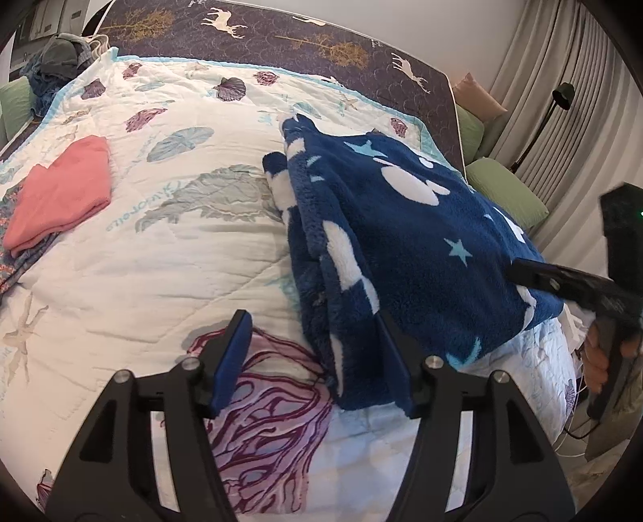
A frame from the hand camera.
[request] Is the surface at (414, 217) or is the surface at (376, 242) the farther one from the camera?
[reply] surface at (414, 217)
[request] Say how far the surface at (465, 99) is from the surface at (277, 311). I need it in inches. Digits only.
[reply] 65
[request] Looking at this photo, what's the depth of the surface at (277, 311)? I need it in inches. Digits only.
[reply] 6
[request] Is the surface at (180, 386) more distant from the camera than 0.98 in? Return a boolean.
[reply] true
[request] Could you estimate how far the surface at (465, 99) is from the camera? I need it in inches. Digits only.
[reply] 42
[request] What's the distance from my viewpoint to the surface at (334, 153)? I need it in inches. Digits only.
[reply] 7
